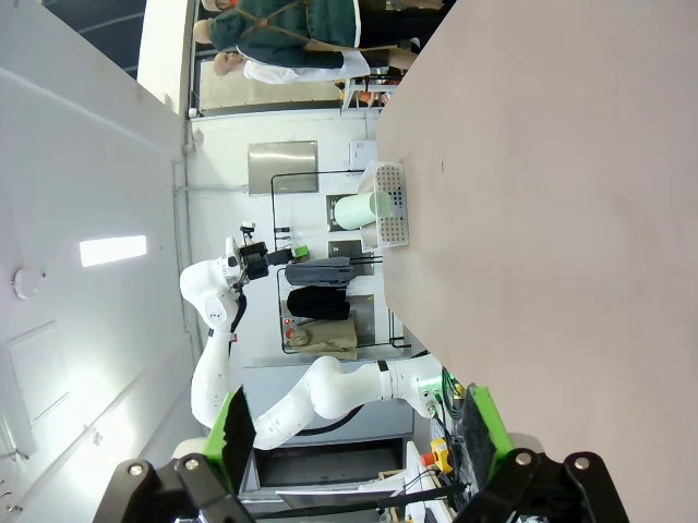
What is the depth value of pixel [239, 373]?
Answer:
approximately 4.22 metres
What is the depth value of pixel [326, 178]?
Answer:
approximately 4.17 metres
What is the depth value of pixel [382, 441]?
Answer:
approximately 4.92 metres
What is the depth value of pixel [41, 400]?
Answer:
approximately 1.55 metres
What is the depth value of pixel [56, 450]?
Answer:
approximately 1.58 metres
